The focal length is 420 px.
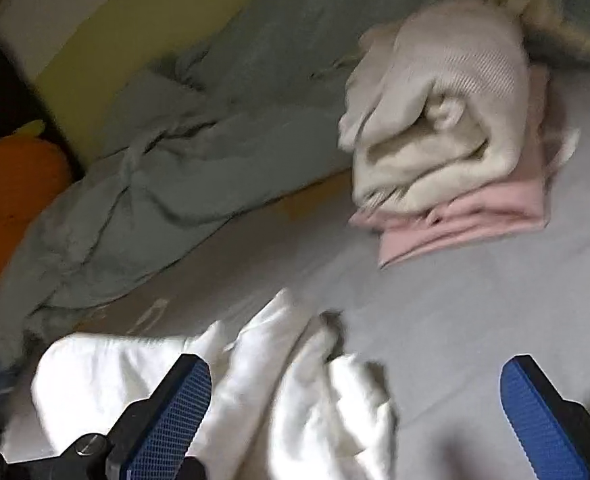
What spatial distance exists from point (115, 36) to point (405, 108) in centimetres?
102.3

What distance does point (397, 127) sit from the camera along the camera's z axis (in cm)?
26.0

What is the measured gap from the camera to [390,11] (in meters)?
0.520

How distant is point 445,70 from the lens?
0.222 meters

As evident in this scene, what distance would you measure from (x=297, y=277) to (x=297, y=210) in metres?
0.132

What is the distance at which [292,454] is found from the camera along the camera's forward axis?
20.1 cm

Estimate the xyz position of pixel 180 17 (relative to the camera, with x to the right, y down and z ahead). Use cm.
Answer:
(-31.5, -56.9, 94.0)

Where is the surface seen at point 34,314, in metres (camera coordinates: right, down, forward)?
(-0.573, 0.155, 0.763)

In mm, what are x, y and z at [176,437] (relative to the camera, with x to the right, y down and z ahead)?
(-31, 48, 92)

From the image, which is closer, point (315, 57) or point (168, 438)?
point (168, 438)

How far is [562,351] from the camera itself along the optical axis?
0.168 meters

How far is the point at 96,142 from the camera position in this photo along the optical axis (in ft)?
3.635

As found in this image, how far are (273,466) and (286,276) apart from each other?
218 mm

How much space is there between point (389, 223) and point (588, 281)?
0.162 m

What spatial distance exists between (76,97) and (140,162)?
573 millimetres

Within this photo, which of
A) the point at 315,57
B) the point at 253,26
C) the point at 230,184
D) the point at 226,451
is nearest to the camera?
the point at 226,451

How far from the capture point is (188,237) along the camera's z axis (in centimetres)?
63.1

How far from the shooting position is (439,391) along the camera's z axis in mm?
203

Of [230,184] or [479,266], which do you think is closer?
[479,266]

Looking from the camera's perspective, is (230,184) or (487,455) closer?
(487,455)

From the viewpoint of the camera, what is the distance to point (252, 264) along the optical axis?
1.535 ft

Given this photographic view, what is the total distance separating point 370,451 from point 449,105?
207 mm

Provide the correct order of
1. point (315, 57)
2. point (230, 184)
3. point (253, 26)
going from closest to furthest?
1. point (230, 184)
2. point (315, 57)
3. point (253, 26)
